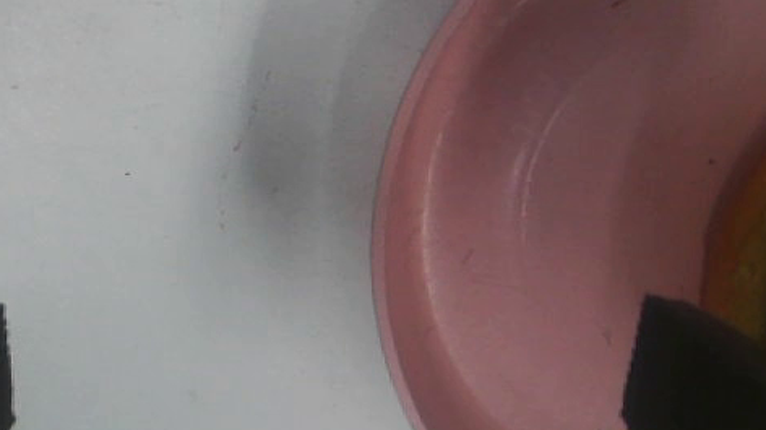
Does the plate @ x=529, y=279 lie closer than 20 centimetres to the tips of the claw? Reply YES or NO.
YES

